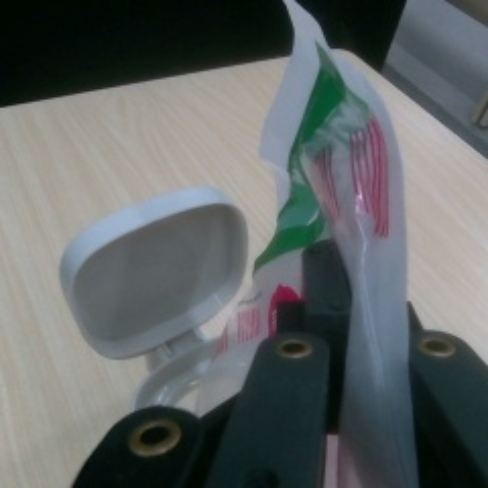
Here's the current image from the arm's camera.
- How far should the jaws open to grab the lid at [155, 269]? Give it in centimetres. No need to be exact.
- 7 cm
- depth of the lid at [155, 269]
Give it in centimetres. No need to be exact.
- 17 cm
